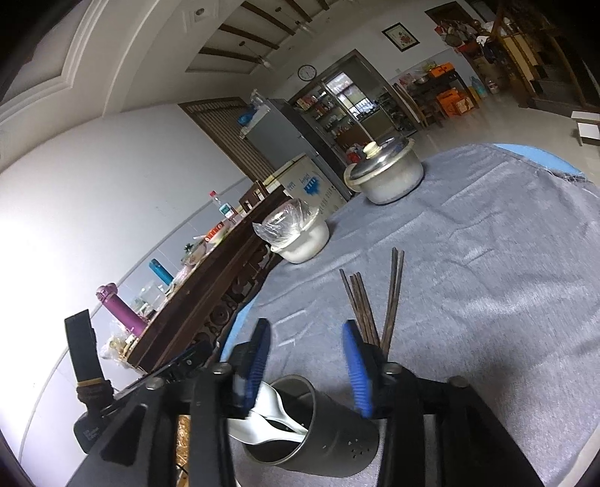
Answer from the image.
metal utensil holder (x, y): (323, 427)
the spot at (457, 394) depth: 6 cm
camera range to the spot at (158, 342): 46 cm
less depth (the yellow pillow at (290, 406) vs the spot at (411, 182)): No yellow pillow in view
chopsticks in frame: Y
